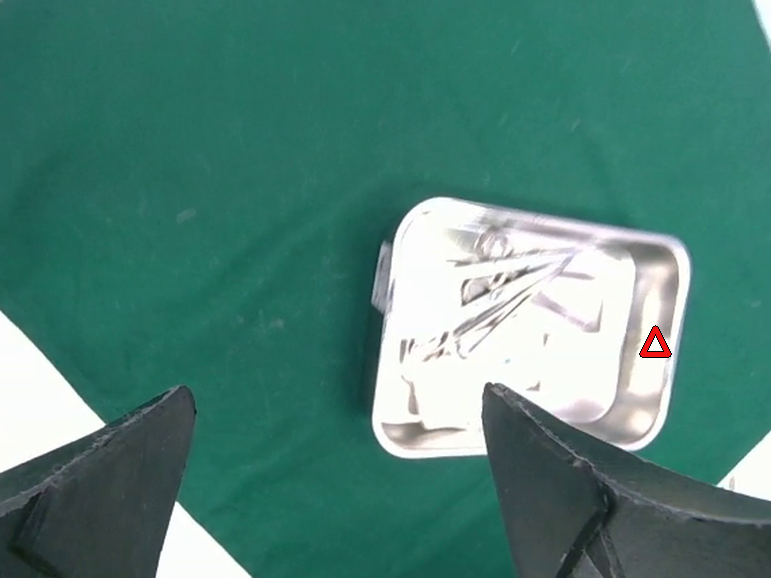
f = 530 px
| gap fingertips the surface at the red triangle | 350 mm |
